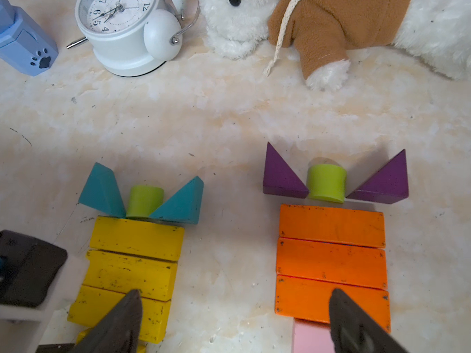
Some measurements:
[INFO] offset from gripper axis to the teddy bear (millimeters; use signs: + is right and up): (+201, +105)
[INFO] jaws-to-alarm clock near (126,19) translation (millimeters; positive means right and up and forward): (-124, +116, +253)
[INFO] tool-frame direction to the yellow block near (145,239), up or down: down
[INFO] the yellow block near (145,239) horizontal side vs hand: left
